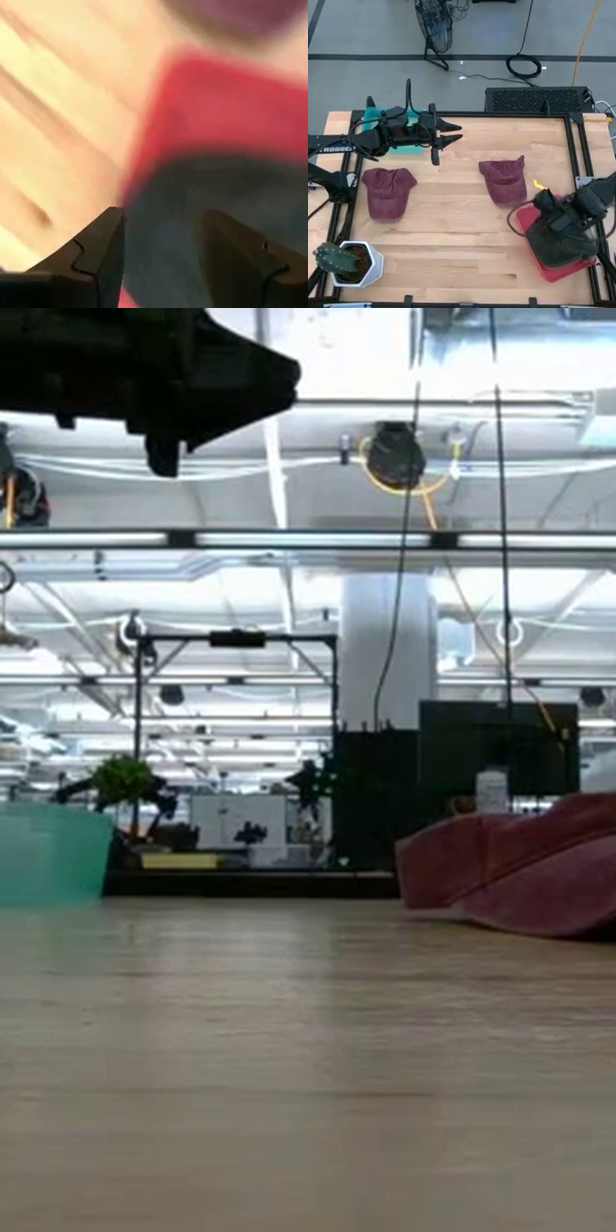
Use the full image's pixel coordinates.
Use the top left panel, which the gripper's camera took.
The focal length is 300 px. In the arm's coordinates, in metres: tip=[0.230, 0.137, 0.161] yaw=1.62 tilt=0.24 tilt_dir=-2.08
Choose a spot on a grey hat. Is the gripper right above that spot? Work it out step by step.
Grey hat: at (275, 225)
Spot straight below the gripper: (183, 141)
Error right in the picture ≈ 0.084 m
Error up in the picture ≈ -0.069 m
Picture right, in the arm's axes = (cos(yaw), sin(yaw)) = (cos(1.62), sin(1.62)) = (-0.049, 0.999)
Picture up, in the arm's axes = (-sin(yaw), cos(yaw)) = (-0.999, -0.049)
Move = error right × picture right + error up × picture up = 0.084 × (-0.049, 0.999) + (-0.069) × (-0.999, -0.049) = (0.065, 0.087) m
Goal = tip + move = (0.230, 0.137) + (0.065, 0.087) = (0.295, 0.224) m
Distance to move = √(0.065² + 0.087²) = 0.109 m
Lined up (within 0.02 m)? 0.109 ≥ 0.02, so no
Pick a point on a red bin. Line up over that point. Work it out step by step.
Red bin: at (239, 99)
Spot straight below the gripper: (183, 141)
Error right in the picture ≈ 0.047 m
Error up in the picture ≈ 0.040 m
Picture right, in the arm's axes = (cos(yaw), sin(yaw)) = (cos(1.62), sin(1.62)) = (-0.049, 0.999)
Picture up, in the arm's axes = (-sin(yaw), cos(yaw)) = (-0.999, -0.049)
Move = error right × picture right + error up × picture up = 0.047 × (-0.049, 0.999) + 0.040 × (-0.999, -0.049) = (-0.042, 0.045) m
Goal = tip + move = (0.230, 0.137) + (-0.042, 0.045) = (0.188, 0.182) m
Distance to move = √((-0.042)² + 0.045²) = 0.062 m
Lined up before the move (within 0.02 m)? 0.062 ≥ 0.02, so no
